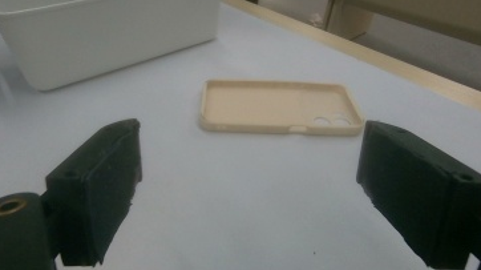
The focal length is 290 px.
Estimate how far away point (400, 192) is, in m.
0.077
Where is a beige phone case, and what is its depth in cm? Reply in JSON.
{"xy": [269, 107], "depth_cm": 31.9}
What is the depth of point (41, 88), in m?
0.321
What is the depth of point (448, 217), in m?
0.064
